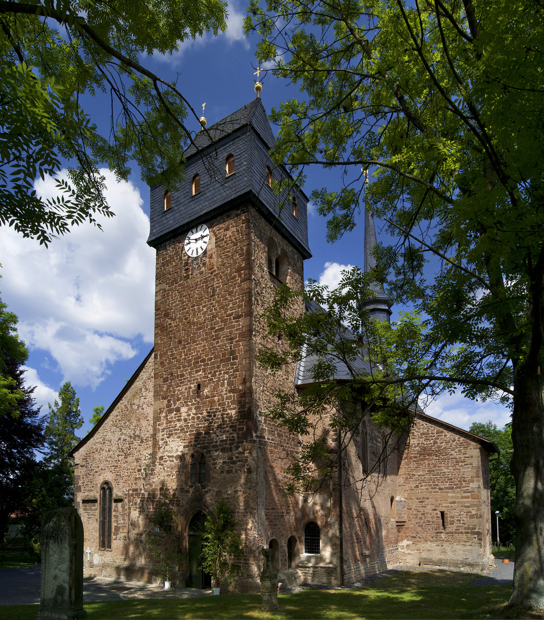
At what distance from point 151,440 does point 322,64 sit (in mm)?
12331

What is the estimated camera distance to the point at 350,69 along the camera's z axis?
30.5 ft

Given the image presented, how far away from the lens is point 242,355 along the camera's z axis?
13.9 metres

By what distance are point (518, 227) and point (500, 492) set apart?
3951 centimetres

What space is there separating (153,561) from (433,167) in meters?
13.8

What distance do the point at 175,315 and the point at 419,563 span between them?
1487 centimetres

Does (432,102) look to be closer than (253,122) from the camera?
Yes

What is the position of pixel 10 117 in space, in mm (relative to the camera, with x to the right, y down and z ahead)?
(-2440, -1795, 4312)

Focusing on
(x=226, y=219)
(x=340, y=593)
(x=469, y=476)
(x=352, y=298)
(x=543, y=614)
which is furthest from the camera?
(x=469, y=476)

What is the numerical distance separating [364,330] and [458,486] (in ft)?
43.4

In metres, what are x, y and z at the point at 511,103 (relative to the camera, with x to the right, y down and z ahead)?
(2.60, -2.24, 5.02)

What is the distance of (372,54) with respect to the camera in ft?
29.2

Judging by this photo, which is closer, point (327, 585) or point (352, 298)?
point (352, 298)

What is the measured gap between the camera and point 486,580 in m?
16.3

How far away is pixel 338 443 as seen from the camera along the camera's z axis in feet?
48.6

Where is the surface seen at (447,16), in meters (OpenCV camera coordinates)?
(2.34, -3.91, 6.16)

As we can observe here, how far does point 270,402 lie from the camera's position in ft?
47.0

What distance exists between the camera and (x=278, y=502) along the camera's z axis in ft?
45.1

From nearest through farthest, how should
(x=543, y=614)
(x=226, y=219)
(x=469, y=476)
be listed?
(x=543, y=614)
(x=226, y=219)
(x=469, y=476)

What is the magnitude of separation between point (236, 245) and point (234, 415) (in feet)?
17.6

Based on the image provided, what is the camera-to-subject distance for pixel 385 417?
9.91 m

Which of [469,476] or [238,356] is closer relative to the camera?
[238,356]

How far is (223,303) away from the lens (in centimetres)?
1480
